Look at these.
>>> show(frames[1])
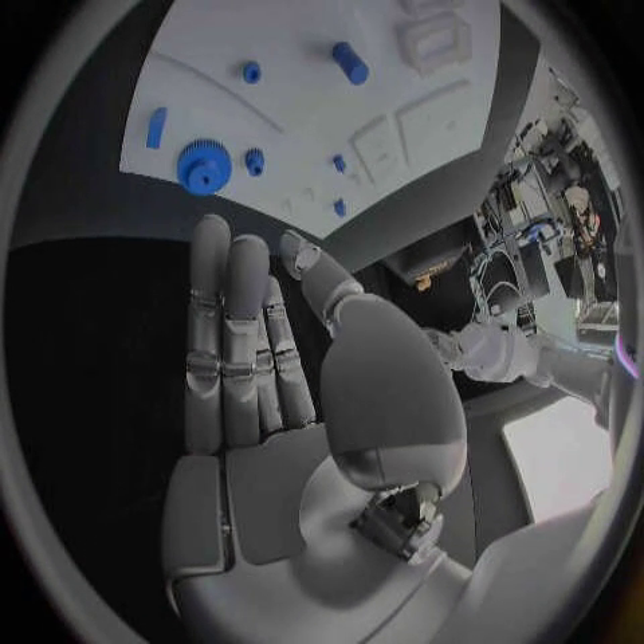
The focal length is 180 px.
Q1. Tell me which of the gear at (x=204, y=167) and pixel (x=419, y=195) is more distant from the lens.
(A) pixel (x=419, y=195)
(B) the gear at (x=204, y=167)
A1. (A) pixel (x=419, y=195)

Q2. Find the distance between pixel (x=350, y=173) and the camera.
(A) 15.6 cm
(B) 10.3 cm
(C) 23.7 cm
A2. (C) 23.7 cm

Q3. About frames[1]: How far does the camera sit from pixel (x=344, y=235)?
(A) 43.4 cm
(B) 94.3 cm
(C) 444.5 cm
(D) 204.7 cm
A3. (A) 43.4 cm

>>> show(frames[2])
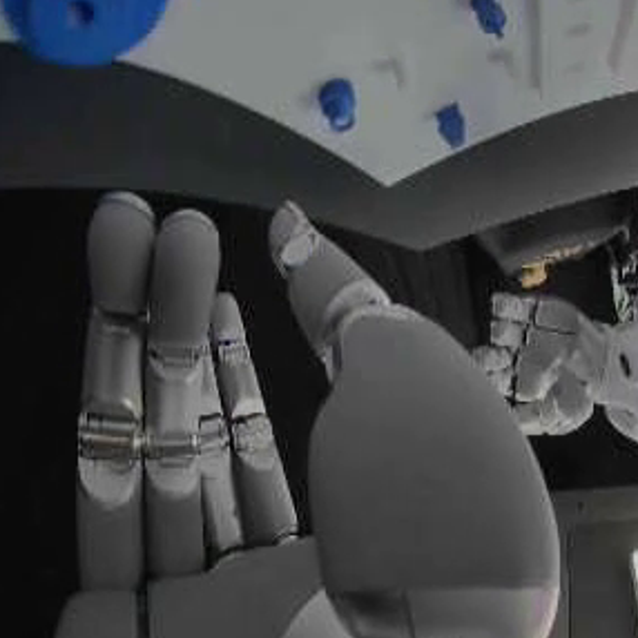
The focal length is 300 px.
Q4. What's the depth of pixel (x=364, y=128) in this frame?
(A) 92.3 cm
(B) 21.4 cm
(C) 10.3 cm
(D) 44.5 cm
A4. (B) 21.4 cm

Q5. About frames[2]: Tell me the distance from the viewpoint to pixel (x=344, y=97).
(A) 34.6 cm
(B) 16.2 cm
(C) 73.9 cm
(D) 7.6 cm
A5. (B) 16.2 cm

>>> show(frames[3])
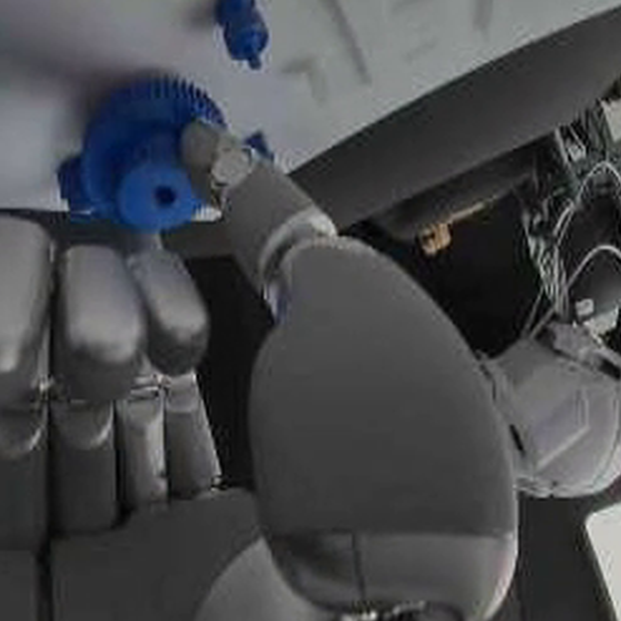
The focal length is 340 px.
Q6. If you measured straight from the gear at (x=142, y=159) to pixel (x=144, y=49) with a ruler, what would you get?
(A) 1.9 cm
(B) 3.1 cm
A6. (B) 3.1 cm

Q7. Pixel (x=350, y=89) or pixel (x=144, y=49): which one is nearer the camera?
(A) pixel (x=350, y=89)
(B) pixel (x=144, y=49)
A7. (B) pixel (x=144, y=49)

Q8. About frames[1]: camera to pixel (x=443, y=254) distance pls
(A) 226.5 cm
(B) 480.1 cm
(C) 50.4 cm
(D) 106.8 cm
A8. (D) 106.8 cm

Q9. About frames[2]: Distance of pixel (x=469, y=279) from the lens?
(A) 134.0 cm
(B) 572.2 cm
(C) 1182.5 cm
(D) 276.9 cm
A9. (D) 276.9 cm

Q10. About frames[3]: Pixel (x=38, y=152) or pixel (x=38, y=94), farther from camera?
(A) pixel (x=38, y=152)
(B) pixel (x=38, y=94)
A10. (A) pixel (x=38, y=152)

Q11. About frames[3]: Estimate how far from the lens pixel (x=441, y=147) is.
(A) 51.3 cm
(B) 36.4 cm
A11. (B) 36.4 cm

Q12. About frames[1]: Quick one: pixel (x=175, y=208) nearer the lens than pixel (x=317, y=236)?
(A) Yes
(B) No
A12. (A) Yes

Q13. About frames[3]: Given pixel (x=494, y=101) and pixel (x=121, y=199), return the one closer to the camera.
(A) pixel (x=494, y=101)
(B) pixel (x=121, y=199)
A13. (B) pixel (x=121, y=199)

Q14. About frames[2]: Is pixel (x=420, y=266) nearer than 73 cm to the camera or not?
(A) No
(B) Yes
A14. (A) No

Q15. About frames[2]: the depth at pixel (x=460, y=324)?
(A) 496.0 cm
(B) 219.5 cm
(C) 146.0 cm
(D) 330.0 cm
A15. (B) 219.5 cm

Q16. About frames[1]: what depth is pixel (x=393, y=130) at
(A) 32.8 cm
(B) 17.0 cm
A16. (B) 17.0 cm

